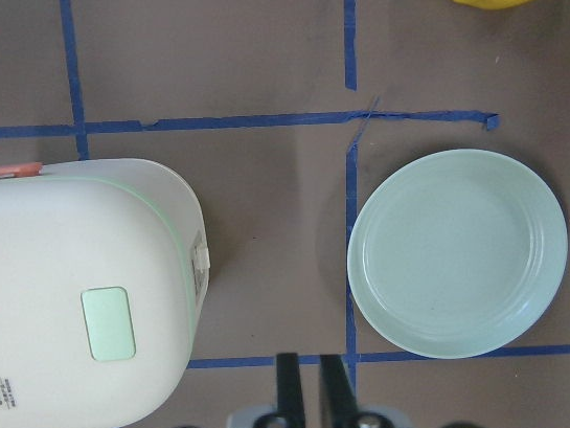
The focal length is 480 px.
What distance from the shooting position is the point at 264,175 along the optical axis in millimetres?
444

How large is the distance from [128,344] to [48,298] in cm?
5.2

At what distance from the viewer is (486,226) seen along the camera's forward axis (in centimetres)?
45.3

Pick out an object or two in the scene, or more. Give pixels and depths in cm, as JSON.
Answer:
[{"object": "table", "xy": [249, 41], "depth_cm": 41.6}]

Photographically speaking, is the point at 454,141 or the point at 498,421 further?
the point at 498,421

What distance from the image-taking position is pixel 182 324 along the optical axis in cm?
29.9

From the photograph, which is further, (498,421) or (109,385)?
(498,421)

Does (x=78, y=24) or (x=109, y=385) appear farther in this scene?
(x=78, y=24)

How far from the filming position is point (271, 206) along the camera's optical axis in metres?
0.45

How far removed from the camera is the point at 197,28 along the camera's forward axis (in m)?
0.41

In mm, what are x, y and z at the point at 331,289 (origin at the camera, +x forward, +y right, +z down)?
(473, 45, 73)

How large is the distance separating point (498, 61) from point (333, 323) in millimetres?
286

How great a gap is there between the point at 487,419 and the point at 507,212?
22.4 centimetres

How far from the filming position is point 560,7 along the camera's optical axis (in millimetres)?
415

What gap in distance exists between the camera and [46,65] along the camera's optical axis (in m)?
0.42

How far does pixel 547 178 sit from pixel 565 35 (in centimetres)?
12.6

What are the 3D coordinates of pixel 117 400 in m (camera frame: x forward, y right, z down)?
(0.291, -0.101, 0.112)

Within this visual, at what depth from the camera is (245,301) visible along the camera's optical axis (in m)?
0.47
